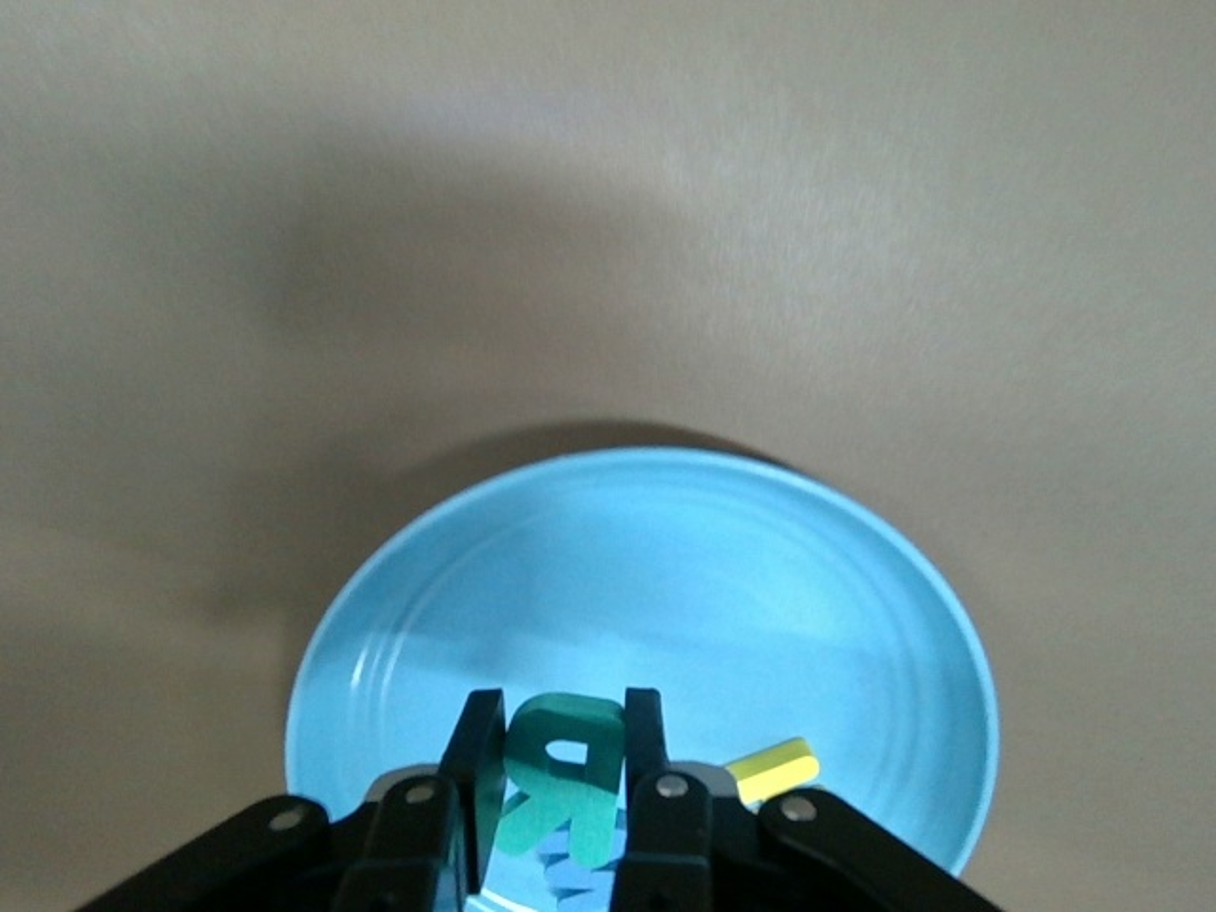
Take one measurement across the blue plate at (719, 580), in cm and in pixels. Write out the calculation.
Real span ≈ 17.2 cm
Edges: (326, 614), (990, 677)
Span in pixels = √((990 - 326)² + (677 - 614)²) = 667 px
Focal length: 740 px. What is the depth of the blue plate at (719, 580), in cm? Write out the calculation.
Distance from the camera = focal length · real span / span in pixels = 740 · 17.2 / 667 = 19.1 cm
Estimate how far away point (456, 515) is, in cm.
18.0
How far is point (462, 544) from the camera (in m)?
0.20
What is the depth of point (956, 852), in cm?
20.9
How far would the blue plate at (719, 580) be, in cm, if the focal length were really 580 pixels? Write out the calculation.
Distance from the camera = focal length · real span / span in pixels = 580 · 17.2 / 667 = 15.0 cm
